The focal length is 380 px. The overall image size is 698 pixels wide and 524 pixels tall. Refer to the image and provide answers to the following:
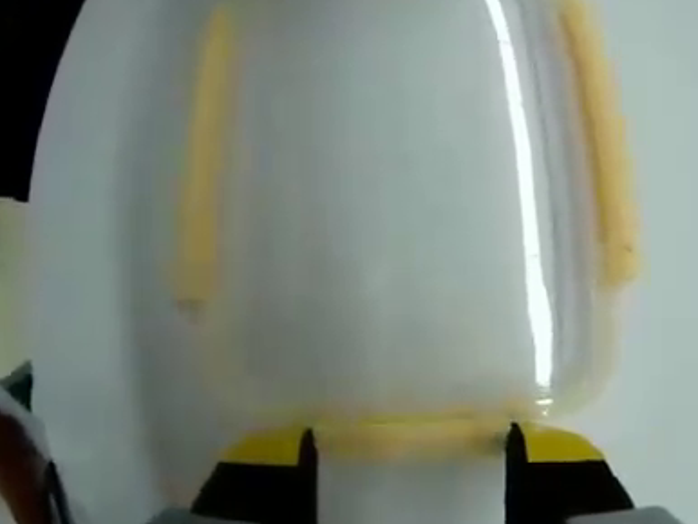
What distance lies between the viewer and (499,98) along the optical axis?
11.9cm

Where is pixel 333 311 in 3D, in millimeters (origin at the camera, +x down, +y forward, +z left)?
(16, 123, 5)

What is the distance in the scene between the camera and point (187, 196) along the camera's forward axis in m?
0.135

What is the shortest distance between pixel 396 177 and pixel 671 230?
108mm

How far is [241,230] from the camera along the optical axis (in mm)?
130

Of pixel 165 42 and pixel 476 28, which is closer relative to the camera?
pixel 476 28

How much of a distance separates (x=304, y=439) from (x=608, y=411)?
105 mm

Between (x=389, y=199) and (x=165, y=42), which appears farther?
(x=165, y=42)

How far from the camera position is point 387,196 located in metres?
0.123

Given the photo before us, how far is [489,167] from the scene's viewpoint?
0.118 m

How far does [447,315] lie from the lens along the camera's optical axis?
0.386 ft

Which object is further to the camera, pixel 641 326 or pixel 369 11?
pixel 369 11

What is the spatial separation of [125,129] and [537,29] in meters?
0.180

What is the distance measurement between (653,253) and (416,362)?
0.096 meters

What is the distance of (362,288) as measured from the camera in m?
0.122

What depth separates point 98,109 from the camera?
0.486 ft

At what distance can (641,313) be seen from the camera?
10.6 centimetres

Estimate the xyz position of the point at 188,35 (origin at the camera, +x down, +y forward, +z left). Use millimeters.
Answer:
(-103, 142, 78)

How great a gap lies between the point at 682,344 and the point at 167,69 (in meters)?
0.245

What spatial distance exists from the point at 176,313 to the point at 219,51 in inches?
4.23

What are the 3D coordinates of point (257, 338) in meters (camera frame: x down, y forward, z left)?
(0.026, 0.127, 0.032)
